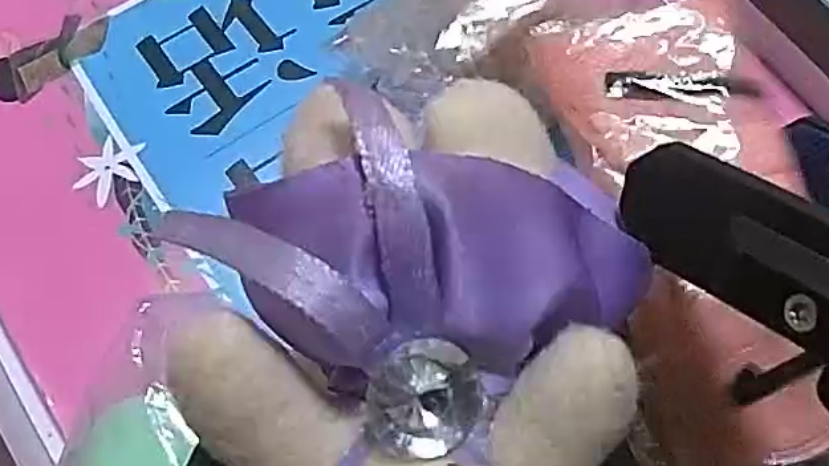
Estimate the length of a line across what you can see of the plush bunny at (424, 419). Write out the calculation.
Actual size ≈ 5.6 cm
Endpoints: (191, 428), (633, 411)
Apparent size = sqrt((633 - 191)^2 + (428 - 411)^2) = 442 px
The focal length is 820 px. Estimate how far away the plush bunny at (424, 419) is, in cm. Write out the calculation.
Depth = focal length * actual size / apparent size = 820 * 5.6 / 442 = 10.4 cm
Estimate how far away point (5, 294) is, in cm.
17.4
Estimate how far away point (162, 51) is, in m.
0.20
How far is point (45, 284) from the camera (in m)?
0.18
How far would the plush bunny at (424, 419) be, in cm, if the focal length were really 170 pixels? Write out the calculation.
Depth = focal length * actual size / apparent size = 170 * 5.6 / 442 = 2.2 cm
